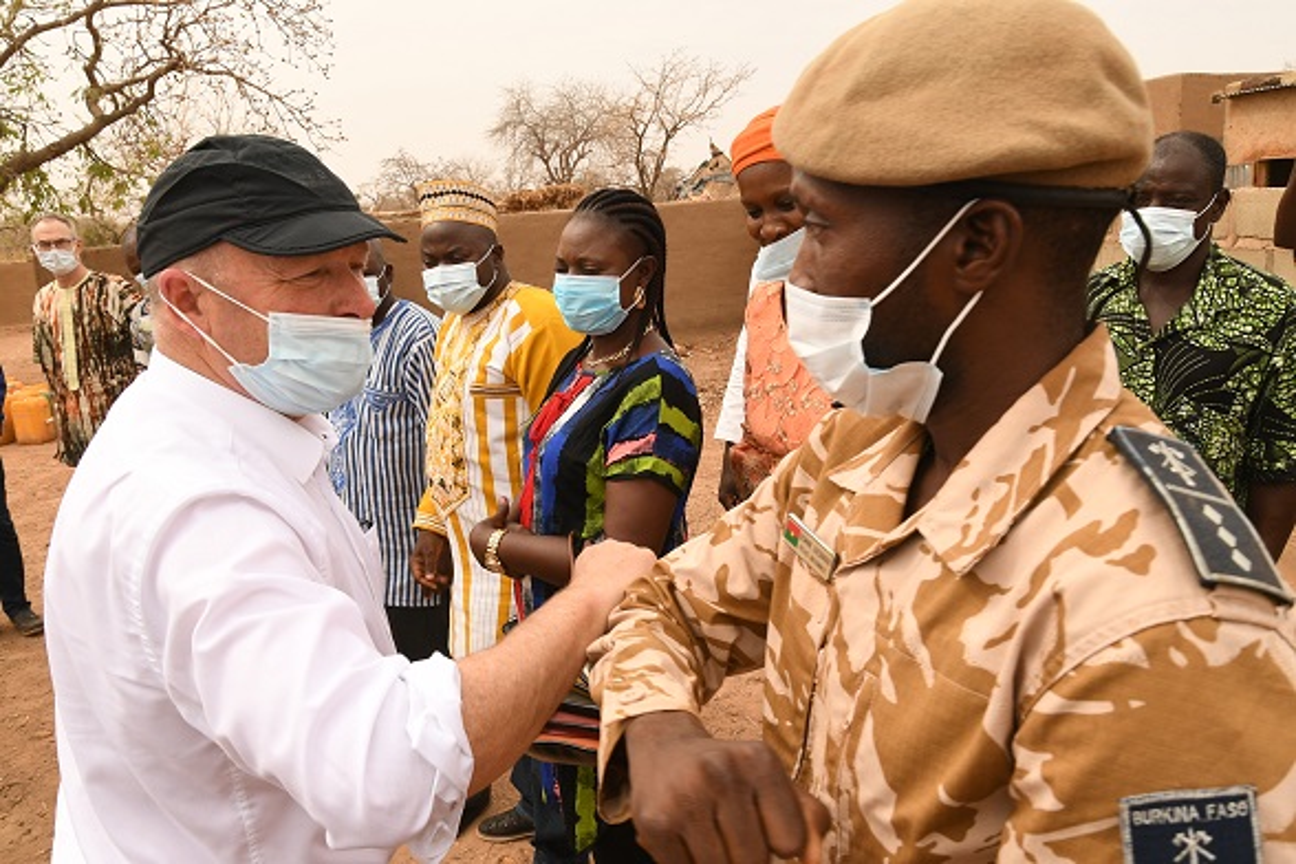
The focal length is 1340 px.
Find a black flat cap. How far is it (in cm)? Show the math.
Location: (250, 203)
Opposite edges: (144, 206), (404, 239)
Apparent size = √((404 - 144)² + (239 - 206)²) = 262 px
Actual size ≈ 25.5 cm
Depth = focal length × actual size / apparent size = 1340 × 25.5 / 262 = 130.4 cm
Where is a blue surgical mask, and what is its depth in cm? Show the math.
Location: (300, 360)
Opposite edges: (164, 300), (366, 373)
Apparent size = √((366 - 164)² + (373 - 300)²) = 215 px
Actual size ≈ 22.5 cm
Depth = focal length × actual size / apparent size = 1340 × 22.5 / 215 = 140.2 cm
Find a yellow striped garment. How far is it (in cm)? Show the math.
Location: (486, 437)
Opposite edges: (455, 653), (512, 283)
Apparent size = √((512 - 455)² + (653 - 283)²) = 374 px
Actual size ≈ 66.0 cm
Depth = focal length × actual size / apparent size = 1340 × 66.0 / 374 = 236.5 cm
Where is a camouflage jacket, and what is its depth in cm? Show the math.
Location: (984, 646)
Opposite edges: (640, 587), (1294, 706)
Apparent size = √((1294 - 640)² + (706 - 587)²) = 665 px
Actual size ≈ 48.1 cm
Depth = focal length × actual size / apparent size = 1340 × 48.1 / 665 = 96.9 cm
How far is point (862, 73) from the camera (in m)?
0.995
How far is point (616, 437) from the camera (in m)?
1.818
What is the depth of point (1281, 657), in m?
0.863
